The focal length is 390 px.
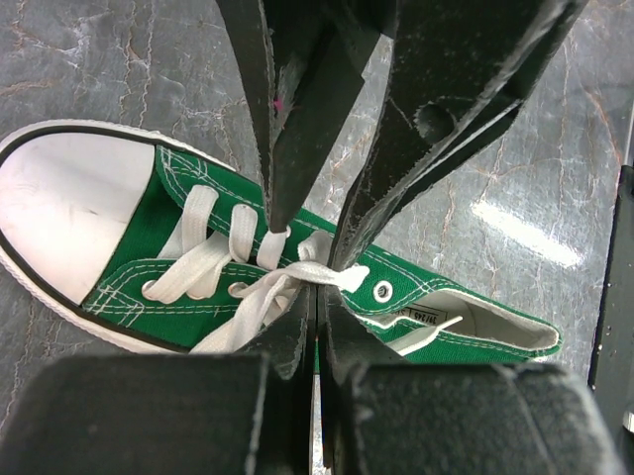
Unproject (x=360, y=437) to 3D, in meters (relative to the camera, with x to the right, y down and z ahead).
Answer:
(0.003, 0.016, 0.032)

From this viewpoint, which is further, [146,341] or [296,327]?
[146,341]

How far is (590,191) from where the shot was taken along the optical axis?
331 millimetres

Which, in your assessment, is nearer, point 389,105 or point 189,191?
point 389,105

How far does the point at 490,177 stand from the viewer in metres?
0.29

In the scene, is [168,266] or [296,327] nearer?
[296,327]

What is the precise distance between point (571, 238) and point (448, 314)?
190 mm

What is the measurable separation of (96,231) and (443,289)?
0.481 feet

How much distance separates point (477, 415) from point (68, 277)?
0.16 meters

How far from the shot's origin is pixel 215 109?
21.3cm

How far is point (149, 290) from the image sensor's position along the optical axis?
145 mm

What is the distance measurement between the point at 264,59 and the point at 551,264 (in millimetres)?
290

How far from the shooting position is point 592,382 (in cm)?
30.2

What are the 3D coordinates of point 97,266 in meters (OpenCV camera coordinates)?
(-0.087, 0.011, 0.148)

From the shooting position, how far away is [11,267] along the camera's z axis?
0.477 feet

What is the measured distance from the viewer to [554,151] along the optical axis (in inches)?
12.53

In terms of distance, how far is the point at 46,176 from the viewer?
0.470ft

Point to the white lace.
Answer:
(297, 273)
